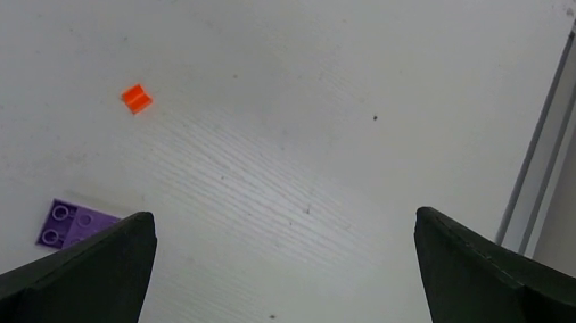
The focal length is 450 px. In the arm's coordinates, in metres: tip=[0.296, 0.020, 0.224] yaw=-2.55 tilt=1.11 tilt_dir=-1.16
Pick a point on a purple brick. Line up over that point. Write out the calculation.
Purple brick: pixel (68, 224)
Spot straight below the gripper: (203, 240)
Offset right in the image ≈ -0.090 m
Offset up in the image ≈ 0.009 m
Image right, in the arm's axes = (cos(yaw), sin(yaw)) = (cos(-2.55), sin(-2.55)) = (-0.830, -0.558)
Image up, in the arm's axes = (-sin(yaw), cos(yaw)) = (0.558, -0.830)
Move = offset right · image right + offset up · image up = -0.090 · (-0.830, -0.558) + 0.009 · (0.558, -0.830) = (0.080, 0.043) m
New position = tip + move = (0.296, 0.020) + (0.080, 0.043) = (0.376, 0.063) m
Length of the move = √(0.080² + 0.043²) = 0.091 m
Already lined up (within 0.02 m)? 0.091 ≥ 0.02, so no
